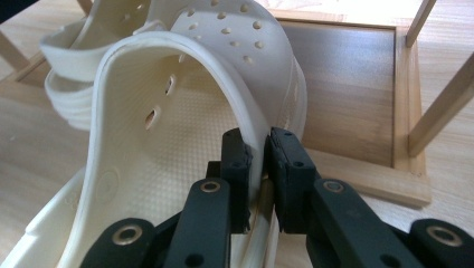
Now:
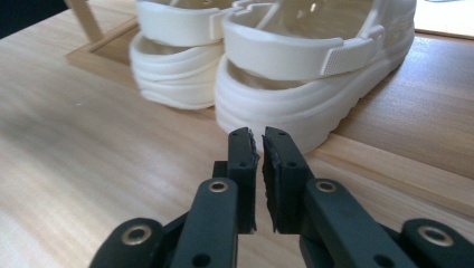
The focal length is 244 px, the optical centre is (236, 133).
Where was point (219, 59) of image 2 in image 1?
hidden
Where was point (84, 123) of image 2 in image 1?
[20, 156]
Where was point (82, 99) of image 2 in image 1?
[15, 133]
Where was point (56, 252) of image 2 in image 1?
out of view
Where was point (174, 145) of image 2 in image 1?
hidden
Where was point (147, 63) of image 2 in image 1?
[62, 99]
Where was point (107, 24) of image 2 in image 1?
[33, 45]
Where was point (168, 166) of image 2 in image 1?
hidden
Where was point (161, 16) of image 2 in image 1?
[64, 58]
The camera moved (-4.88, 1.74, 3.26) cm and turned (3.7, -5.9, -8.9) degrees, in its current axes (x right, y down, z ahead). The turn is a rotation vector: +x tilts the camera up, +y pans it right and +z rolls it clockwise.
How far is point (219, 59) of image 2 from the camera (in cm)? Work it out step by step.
Match in image 1: hidden, so can't triangulate
Depth by eye ~ 18.1 cm
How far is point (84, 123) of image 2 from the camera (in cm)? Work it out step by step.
Match in image 1: (20, 156)
Lens distortion: small
Corrected for the turn = (20, 156) rotated by (-3.7, 5.9, 8.9) degrees = (58, 140)
Disparity in x = 58 - 84 = -26 px
Pixels from centre = 58 - 236 = -178 px
Depth = (focal length * move right - pixels from centre * move ahead) / disparity = (244 * (-4.88) - (-178) * 3.26) / (-26) = (-1190.72 - (-580.28)) / (-26) = -610.44 / (-26) = 23.5 cm
